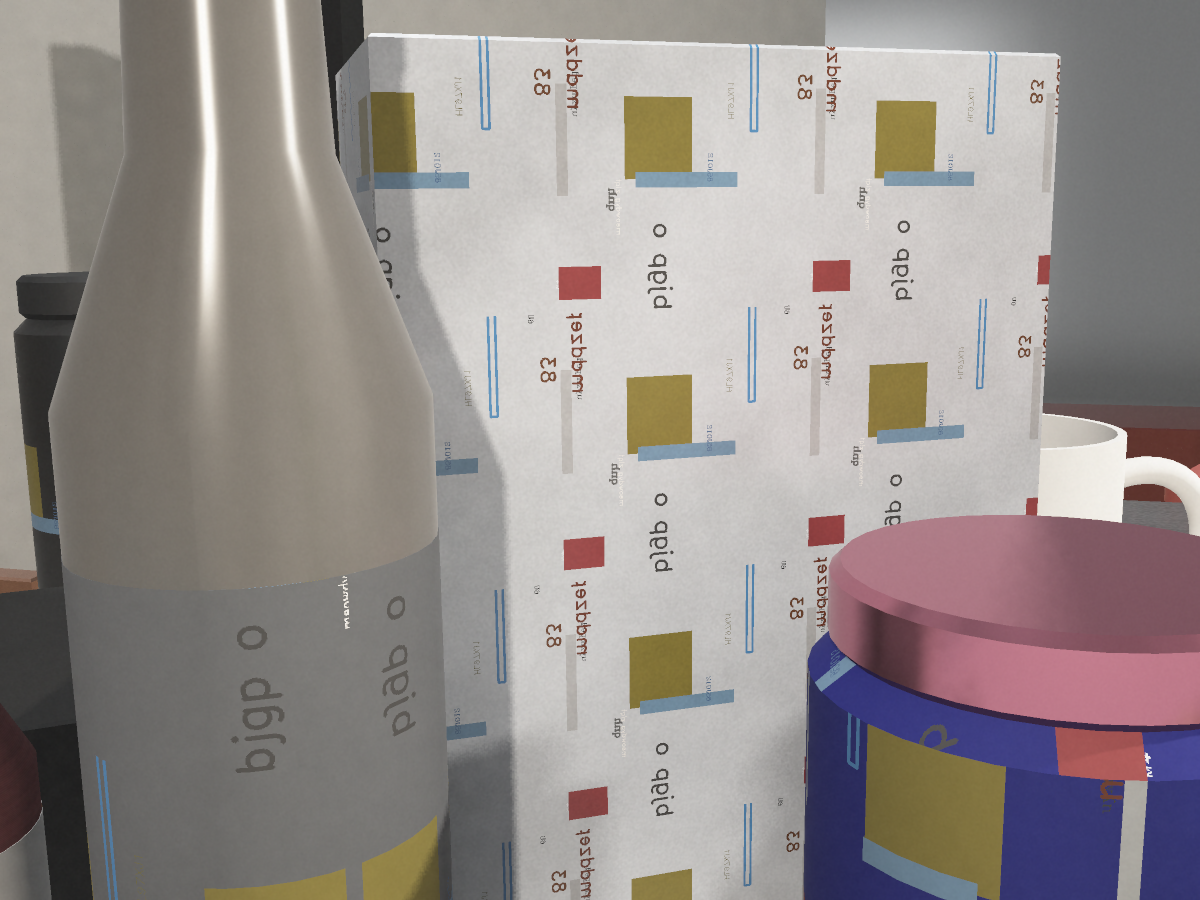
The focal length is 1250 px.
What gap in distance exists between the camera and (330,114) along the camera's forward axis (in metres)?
0.196

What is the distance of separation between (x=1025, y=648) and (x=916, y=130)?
0.133 metres

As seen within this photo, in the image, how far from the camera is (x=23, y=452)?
276.6 cm

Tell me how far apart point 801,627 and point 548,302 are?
96 mm

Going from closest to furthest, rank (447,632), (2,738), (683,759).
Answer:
1. (2,738)
2. (447,632)
3. (683,759)

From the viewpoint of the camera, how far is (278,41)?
0.601ft

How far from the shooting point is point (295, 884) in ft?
0.617

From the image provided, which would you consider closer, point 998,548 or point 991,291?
point 998,548

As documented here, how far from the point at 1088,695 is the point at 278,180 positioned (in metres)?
0.141

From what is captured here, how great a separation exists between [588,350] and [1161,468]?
28.1 centimetres

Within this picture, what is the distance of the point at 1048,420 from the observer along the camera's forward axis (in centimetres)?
48.5

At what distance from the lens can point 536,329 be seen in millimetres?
255

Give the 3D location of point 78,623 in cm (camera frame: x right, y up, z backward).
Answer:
(-7.9, -2.6, -18.9)

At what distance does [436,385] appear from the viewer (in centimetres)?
25.1

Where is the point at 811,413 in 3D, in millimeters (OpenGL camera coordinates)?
(47, 8, -277)

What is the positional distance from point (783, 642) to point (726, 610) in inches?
0.66

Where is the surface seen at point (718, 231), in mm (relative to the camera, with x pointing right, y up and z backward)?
(25, 46, -263)

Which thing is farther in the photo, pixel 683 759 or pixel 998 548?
pixel 683 759

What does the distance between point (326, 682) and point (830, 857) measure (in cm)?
9.3

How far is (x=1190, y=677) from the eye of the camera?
0.181 meters

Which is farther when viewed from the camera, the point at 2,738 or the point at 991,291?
the point at 991,291

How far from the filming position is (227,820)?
7.26 inches

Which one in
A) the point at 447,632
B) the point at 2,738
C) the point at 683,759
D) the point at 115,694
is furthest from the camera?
the point at 683,759
